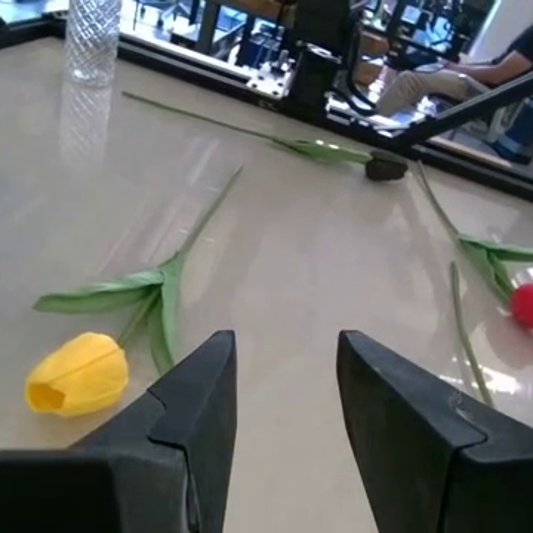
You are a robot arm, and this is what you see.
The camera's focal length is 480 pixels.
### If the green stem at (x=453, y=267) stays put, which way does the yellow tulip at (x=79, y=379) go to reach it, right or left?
right

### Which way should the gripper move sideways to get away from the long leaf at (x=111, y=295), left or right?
right

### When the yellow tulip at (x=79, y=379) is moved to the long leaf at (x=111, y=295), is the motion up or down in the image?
up

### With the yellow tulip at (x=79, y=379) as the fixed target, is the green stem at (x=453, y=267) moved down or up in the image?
down

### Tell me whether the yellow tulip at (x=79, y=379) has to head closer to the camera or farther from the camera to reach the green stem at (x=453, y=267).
farther

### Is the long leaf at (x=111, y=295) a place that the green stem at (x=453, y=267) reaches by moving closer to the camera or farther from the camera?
closer

